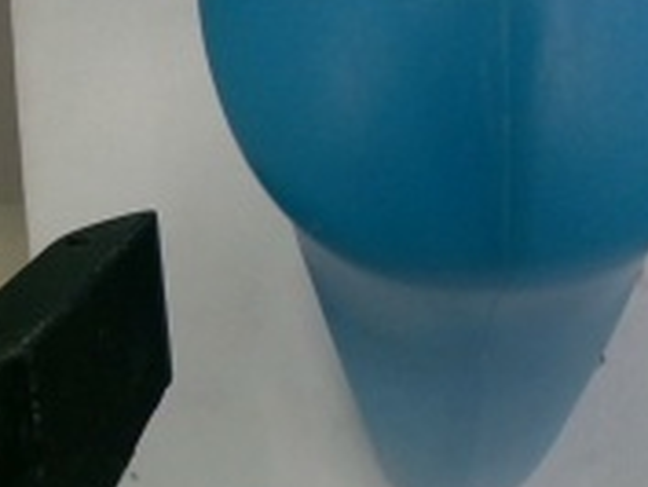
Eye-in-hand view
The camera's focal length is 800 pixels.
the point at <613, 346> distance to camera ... 212 mm.
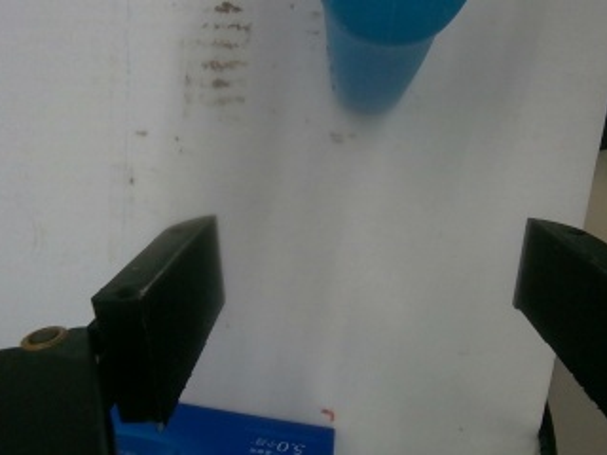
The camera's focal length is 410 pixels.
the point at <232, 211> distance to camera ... 272 mm.
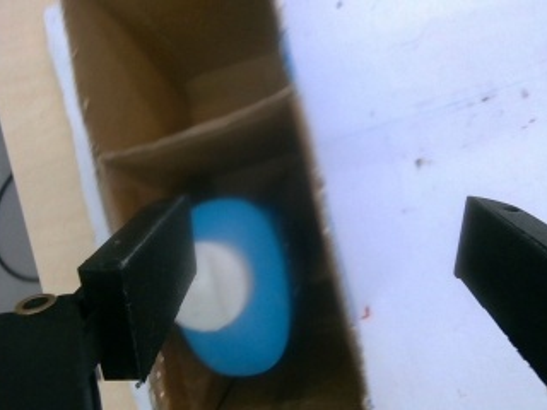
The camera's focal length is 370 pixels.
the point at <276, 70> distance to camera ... 324 mm.
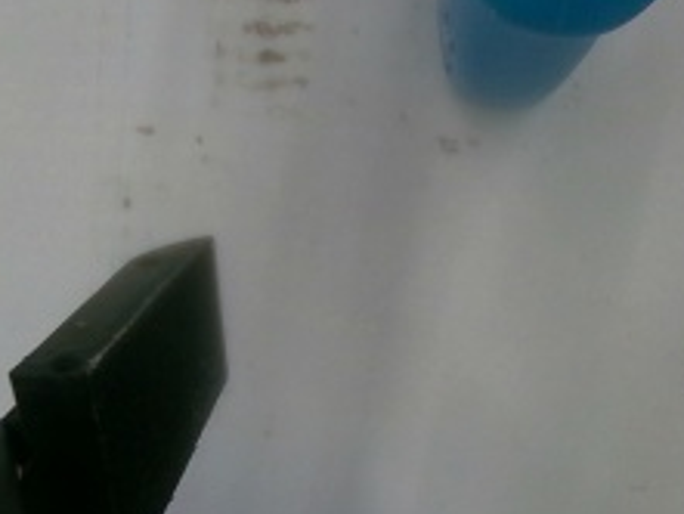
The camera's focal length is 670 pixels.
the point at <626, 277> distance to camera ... 264 mm.
